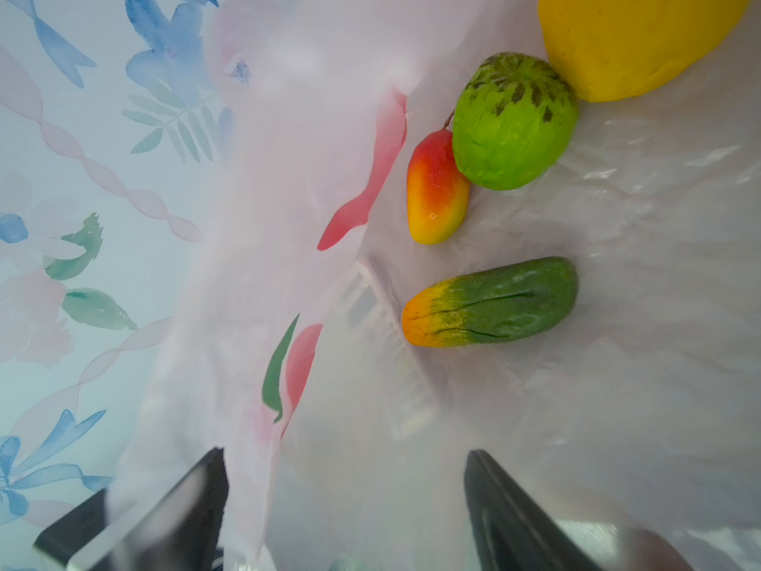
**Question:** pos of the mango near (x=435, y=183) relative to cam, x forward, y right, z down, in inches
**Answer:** [9.6, 2.7, -2.9]

